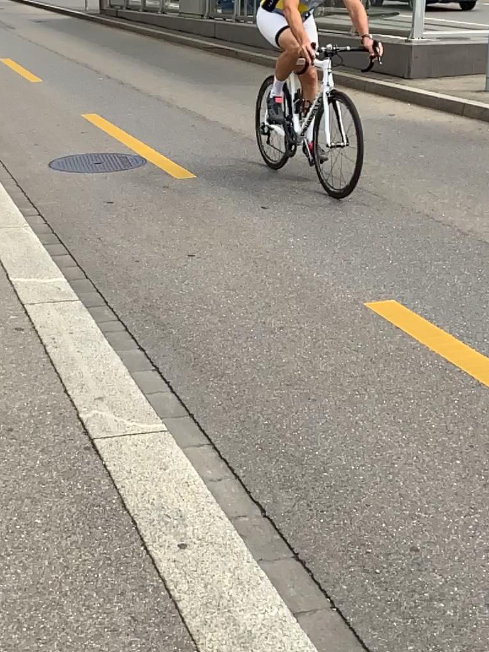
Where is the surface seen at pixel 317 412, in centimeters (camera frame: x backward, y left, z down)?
(-358, -25, 29)

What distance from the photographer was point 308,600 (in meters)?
2.59

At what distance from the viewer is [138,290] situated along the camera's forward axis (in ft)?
15.5

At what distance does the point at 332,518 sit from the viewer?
2.94 meters

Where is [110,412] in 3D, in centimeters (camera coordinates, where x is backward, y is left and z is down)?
(-330, 43, 27)

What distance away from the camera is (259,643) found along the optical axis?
2264 mm

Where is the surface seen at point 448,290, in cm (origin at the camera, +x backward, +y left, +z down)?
(-480, -93, -16)

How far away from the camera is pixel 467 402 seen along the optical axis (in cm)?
363

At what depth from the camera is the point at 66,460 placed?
2.98 metres

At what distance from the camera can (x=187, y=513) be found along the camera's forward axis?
2764mm

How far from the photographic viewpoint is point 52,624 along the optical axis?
226 centimetres

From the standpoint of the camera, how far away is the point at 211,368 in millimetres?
3942
